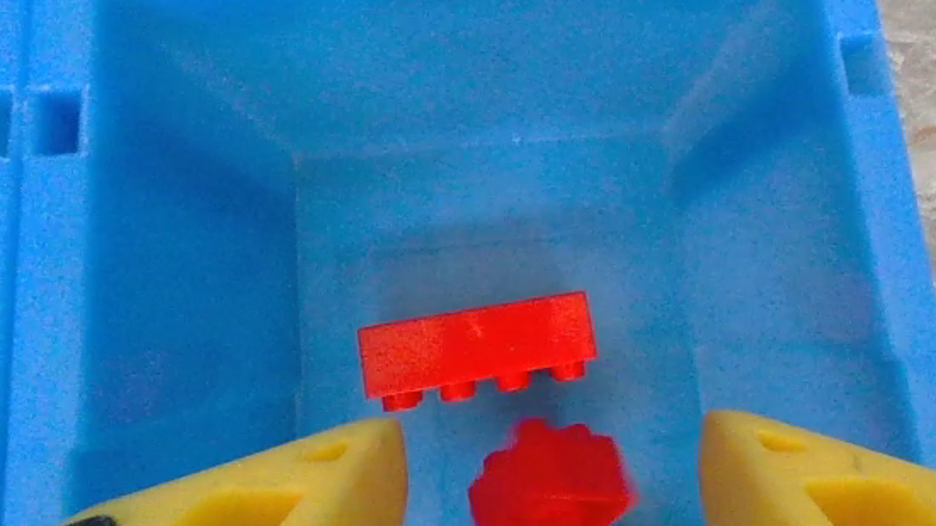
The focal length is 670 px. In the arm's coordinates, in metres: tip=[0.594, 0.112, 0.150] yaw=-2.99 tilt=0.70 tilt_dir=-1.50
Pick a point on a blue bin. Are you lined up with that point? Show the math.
Blue bin: pixel (833, 41)
Going straight down, the gripper lands at: (527, 406)
Offset right in the image ≈ 0.055 m
Offset up in the image ≈ 0.069 m
Image right, in the arm's axes = (cos(yaw), sin(yaw)) = (cos(-2.99), sin(-2.99)) = (-0.989, -0.151)
Image up, in the arm's axes = (-sin(yaw), cos(yaw)) = (0.151, -0.989)
Move = offset right * image right + offset up * image up = 0.055 * (-0.989, -0.151) + 0.069 * (0.151, -0.989) = (-0.044, -0.077) m
Target = tip + move = (0.594, 0.112) + (-0.044, -0.077) = (0.550, 0.035) m
Length of the move = sqrt((-0.044)^2 + (-0.077)^2) = 0.089 m
Lined up (within 0.02 m)? 0.089 >= 0.02, so no
